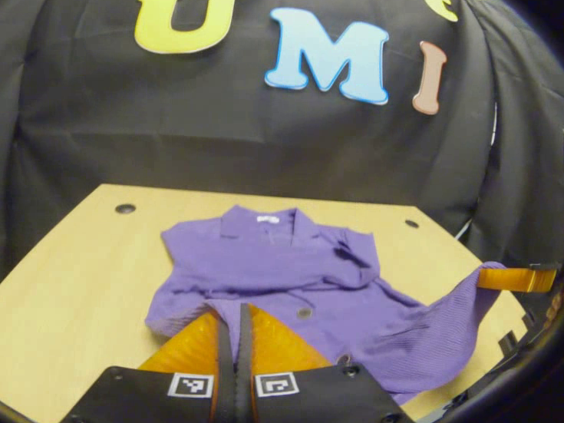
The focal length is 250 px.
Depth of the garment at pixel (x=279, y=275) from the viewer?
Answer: 41.4cm
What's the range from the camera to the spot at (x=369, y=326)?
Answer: 35.7cm
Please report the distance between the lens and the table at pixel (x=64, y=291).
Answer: 27.9cm
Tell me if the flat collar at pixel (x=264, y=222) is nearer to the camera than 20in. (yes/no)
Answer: no
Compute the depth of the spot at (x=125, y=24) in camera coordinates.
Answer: 45.6cm
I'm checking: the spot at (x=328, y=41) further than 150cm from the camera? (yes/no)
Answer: no
